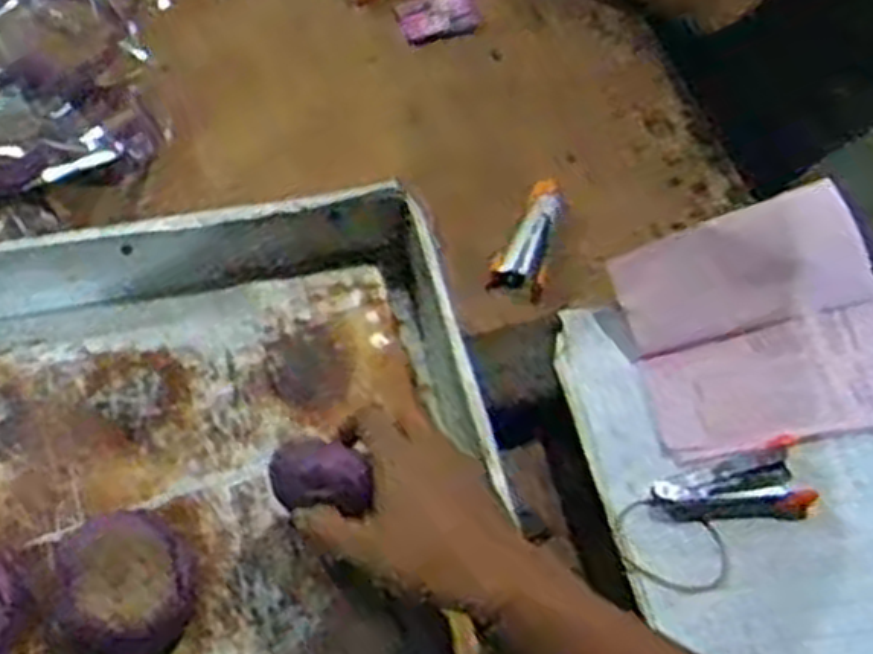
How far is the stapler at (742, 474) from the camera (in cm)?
68.5
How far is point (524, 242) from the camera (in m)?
0.831
